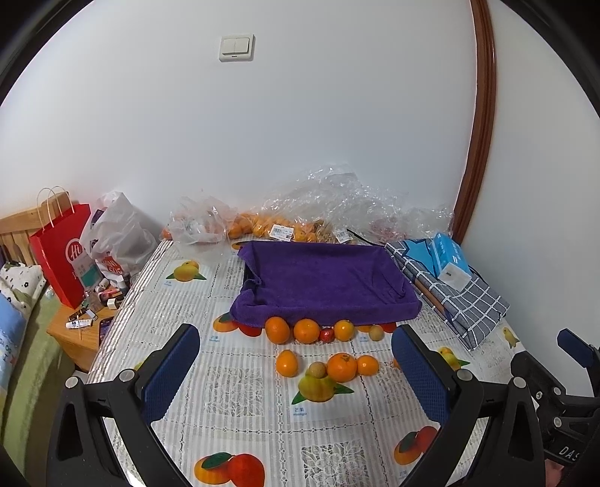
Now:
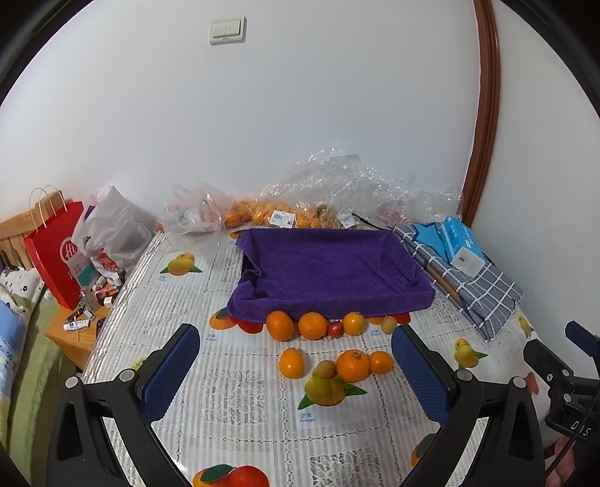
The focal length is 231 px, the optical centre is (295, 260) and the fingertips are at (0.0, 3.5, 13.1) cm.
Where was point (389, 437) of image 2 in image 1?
[374, 432]
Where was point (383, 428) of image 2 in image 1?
[368, 424]
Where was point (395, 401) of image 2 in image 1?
[380, 400]
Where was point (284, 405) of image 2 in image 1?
[279, 400]
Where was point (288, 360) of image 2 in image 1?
[284, 360]
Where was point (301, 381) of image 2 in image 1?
[295, 380]
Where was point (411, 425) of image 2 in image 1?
[395, 422]
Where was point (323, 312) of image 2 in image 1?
[316, 319]
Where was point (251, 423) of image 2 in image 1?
[249, 415]
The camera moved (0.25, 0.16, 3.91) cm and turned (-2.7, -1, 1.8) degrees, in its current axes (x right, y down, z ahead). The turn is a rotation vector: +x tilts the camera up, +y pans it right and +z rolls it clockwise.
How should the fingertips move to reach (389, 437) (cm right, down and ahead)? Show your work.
Same point in image 1: (374, 432)
Lens distortion: too large to triangulate
Depth ≈ 19.6 cm
Right of the camera ≈ 11.1 cm
Down from the camera ≈ 21.1 cm
From the fingertips = (right, down, depth) - fingertips = (11.1, 21.1, 19.6) - (0.0, 3.5, 13.1) = (11.1, 17.6, 6.5) cm
Between the fingers? no
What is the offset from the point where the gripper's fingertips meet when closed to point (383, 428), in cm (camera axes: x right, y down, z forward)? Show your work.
Same point in image 1: (368, 424)
Lens distortion: too large to triangulate
Depth ≈ 20.7 cm
Right of the camera ≈ 10.5 cm
Down from the camera ≈ 20.2 cm
From the fingertips = (right, down, depth) - fingertips = (10.5, 20.2, 20.7) - (0.0, 3.5, 13.1) = (10.5, 16.7, 7.6) cm
Between the fingers? no
